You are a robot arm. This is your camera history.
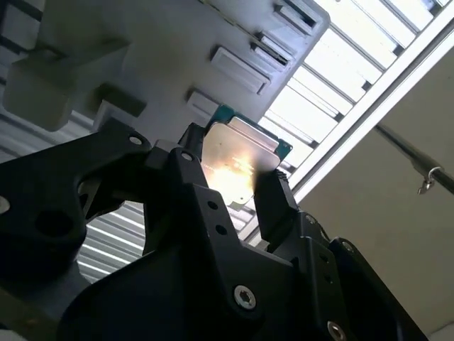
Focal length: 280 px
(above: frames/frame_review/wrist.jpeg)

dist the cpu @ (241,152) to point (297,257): 6.1 cm.
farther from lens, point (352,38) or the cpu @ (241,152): Point (352,38).
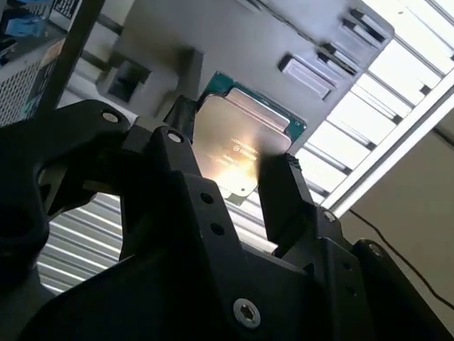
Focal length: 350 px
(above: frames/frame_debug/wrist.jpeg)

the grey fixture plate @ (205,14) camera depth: 31.0 cm.
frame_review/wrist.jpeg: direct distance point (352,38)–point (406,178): 127.8 cm.
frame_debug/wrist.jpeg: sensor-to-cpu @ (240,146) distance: 14.2 cm.
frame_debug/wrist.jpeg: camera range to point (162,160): 9.6 cm.
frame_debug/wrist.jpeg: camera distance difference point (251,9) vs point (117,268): 21.7 cm.
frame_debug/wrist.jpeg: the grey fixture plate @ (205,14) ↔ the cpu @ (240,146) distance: 21.5 cm.
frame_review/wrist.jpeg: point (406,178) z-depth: 130.3 cm.
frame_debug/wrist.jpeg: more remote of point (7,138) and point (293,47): Point (293,47).
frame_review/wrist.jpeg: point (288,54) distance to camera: 24.0 cm.
